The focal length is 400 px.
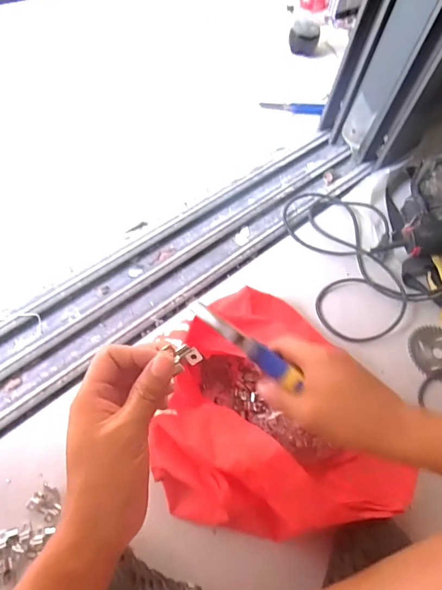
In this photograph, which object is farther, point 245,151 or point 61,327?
point 245,151

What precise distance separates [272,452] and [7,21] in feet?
4.339

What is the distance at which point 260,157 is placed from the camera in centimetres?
90.5

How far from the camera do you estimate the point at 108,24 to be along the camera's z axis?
1.207m

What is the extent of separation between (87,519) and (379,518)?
360 mm

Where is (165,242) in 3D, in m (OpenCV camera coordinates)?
(-0.105, -0.101, 0.767)

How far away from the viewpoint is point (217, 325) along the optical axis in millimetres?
354

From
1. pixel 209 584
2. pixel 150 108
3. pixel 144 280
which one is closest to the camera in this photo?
pixel 209 584

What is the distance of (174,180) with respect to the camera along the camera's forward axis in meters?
0.873

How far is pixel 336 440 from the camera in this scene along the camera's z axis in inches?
12.96

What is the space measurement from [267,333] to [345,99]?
576 mm

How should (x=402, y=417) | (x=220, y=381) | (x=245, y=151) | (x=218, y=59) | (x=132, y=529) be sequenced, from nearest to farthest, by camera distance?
(x=132, y=529), (x=402, y=417), (x=220, y=381), (x=245, y=151), (x=218, y=59)

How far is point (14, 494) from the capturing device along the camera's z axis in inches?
21.14

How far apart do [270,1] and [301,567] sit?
142.5 cm

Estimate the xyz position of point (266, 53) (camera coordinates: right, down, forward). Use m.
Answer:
(0.127, -0.671, 1.116)

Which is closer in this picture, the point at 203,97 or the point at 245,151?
the point at 245,151

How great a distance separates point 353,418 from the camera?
32.4cm

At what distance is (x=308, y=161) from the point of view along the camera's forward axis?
89.7cm

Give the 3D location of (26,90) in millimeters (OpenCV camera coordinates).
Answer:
(-508, -535, 1051)

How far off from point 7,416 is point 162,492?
0.850 feet

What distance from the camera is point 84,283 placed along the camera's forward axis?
70.3 centimetres

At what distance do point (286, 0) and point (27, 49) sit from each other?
0.768 meters

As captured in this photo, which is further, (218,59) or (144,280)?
(218,59)
